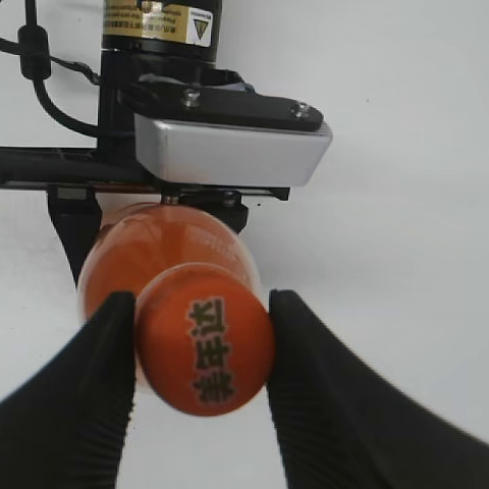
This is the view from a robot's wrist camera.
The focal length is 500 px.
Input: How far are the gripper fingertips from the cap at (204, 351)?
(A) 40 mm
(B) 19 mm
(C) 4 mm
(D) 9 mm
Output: B
